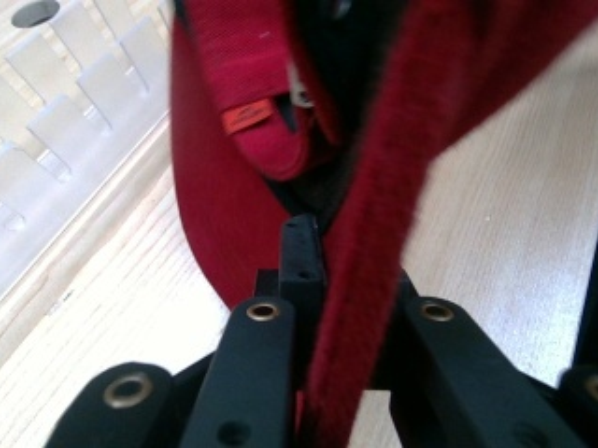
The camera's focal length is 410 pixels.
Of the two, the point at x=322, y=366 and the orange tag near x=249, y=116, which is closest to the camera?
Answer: point at x=322, y=366
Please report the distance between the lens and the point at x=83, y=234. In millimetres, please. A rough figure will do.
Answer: 280
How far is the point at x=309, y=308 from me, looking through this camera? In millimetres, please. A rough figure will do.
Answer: 82
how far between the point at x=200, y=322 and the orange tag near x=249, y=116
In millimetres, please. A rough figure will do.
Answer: 156
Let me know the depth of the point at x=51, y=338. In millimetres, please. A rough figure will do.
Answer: 217
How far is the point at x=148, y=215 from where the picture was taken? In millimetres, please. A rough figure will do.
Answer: 316
